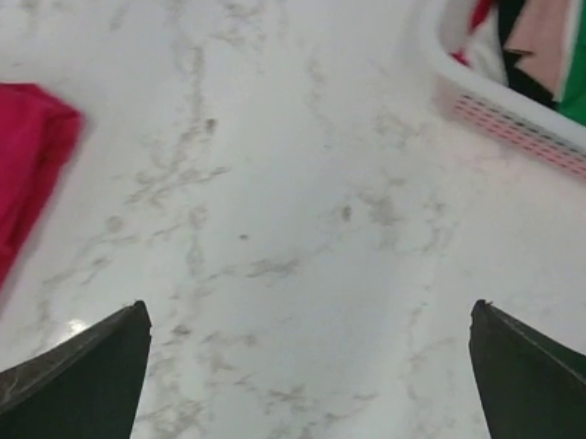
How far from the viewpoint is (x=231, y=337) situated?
40.8cm

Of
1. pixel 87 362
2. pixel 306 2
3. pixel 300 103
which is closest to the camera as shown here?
pixel 87 362

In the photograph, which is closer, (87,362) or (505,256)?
(87,362)

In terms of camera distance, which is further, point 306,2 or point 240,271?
point 306,2

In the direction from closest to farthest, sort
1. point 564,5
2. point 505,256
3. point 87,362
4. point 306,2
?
1. point 87,362
2. point 564,5
3. point 505,256
4. point 306,2

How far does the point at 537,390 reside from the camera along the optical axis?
10.4 cm

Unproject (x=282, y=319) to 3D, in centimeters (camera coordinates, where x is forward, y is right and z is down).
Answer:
(41.3, -0.7, 7.3)

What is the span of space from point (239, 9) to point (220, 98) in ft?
0.281

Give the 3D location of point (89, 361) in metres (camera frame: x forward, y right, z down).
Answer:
(0.113, -0.040, 0.028)

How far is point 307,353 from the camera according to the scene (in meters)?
0.406

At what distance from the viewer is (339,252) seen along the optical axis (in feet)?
1.410

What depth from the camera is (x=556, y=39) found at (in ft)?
1.222

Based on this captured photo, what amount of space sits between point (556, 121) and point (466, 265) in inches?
5.06

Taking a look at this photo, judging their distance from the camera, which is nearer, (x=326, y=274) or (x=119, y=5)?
(x=326, y=274)

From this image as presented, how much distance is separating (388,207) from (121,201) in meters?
0.205

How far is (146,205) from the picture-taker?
436 millimetres

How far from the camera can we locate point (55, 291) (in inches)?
16.30

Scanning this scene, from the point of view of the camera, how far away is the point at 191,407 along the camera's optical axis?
392 mm

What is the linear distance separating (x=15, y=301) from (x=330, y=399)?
0.236 meters

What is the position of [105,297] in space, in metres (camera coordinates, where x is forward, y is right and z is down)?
(0.414, -0.135, 0.056)

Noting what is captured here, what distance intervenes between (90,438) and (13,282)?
0.343 m

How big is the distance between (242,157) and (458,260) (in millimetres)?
186

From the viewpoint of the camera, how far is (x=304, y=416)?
0.393m
